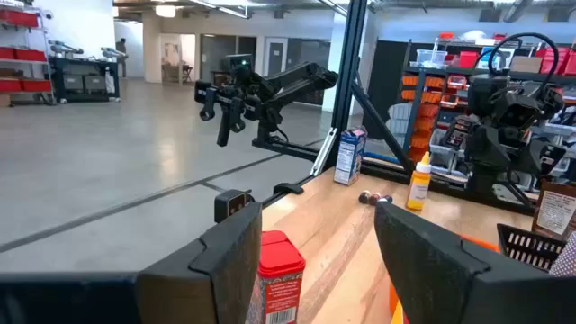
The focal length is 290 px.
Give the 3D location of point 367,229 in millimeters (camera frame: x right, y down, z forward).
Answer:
(135, 112, 502)

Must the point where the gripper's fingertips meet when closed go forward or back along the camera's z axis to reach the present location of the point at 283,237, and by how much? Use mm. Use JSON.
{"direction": "forward", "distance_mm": 190}

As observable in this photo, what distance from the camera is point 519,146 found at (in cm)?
49.7

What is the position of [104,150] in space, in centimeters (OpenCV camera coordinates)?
(-207.7, -15.2, 325.2)

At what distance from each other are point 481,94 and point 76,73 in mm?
5654

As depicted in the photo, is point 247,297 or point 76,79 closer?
point 247,297

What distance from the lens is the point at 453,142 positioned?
1.733 feet

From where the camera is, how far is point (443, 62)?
2.377m

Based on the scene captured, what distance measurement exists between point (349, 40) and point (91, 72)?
17.674ft

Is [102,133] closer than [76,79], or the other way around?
[102,133]

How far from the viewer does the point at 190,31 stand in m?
5.021

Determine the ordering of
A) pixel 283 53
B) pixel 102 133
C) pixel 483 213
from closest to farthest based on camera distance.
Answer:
1. pixel 483 213
2. pixel 102 133
3. pixel 283 53

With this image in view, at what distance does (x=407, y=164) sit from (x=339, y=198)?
22.8 centimetres

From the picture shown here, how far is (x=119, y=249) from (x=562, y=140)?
9.075 ft

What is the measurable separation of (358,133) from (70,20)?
554.3 centimetres

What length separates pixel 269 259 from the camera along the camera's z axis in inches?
10.35

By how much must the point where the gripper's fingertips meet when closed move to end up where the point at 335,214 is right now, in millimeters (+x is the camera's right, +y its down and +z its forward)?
(75, 75, 432)

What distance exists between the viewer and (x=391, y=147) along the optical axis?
2.401 ft

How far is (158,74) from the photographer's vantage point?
5.236 meters

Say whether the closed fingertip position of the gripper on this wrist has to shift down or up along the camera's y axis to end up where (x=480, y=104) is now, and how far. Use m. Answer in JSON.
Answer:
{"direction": "up", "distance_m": 0.132}

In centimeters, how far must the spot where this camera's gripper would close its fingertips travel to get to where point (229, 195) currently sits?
35.9

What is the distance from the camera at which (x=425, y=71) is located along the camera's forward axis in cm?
236.7

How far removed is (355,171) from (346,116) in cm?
16.4

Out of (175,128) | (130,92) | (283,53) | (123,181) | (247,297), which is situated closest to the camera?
(247,297)

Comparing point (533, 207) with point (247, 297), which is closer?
point (247, 297)

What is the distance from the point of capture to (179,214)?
2.157 meters

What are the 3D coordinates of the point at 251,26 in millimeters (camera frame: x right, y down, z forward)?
(-634, -2312, 4870)
